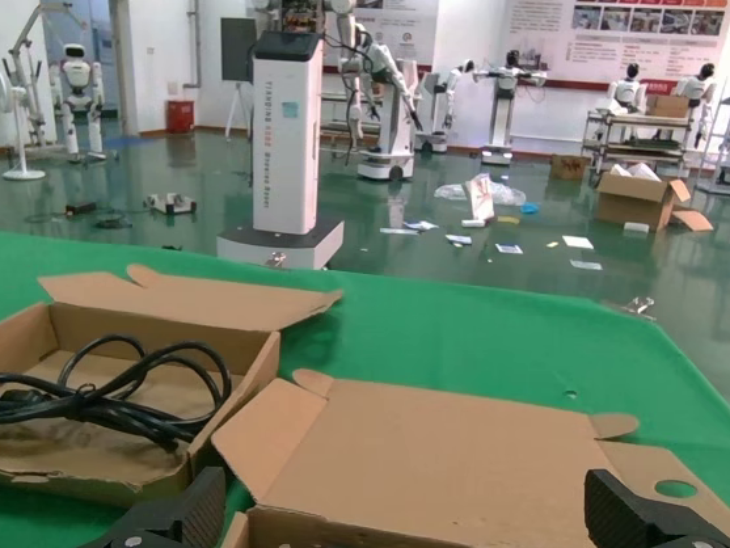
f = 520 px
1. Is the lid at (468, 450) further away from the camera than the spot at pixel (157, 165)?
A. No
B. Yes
A
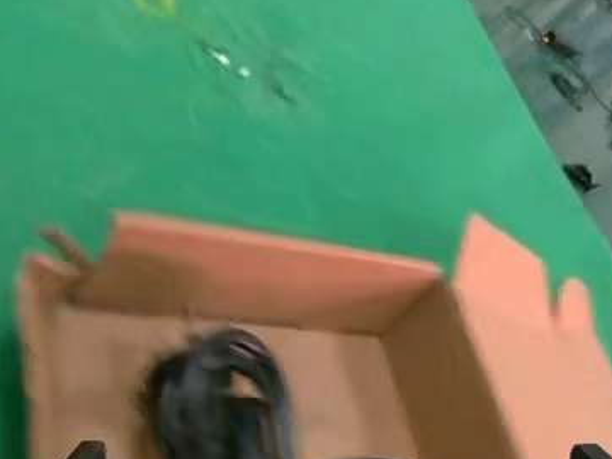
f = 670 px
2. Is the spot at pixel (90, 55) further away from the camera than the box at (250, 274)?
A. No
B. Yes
B
